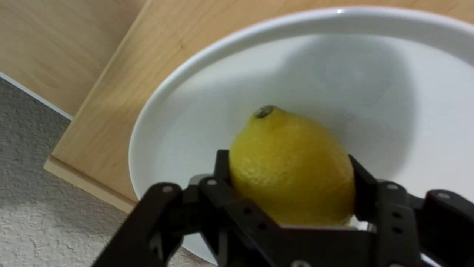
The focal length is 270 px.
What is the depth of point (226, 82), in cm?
15.2
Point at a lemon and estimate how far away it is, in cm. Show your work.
Pixel: (293, 178)
Edges: (240, 132), (353, 212)
Span in the image = √((353 - 240)² + (212 - 132)²) = 138 px
Actual span ≈ 7.0 cm
Distance from the camera = focal length × actual span / span in the image = 270 × 7.0 / 138 = 13.7 cm
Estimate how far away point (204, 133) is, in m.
0.18
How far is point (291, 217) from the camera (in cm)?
12.5
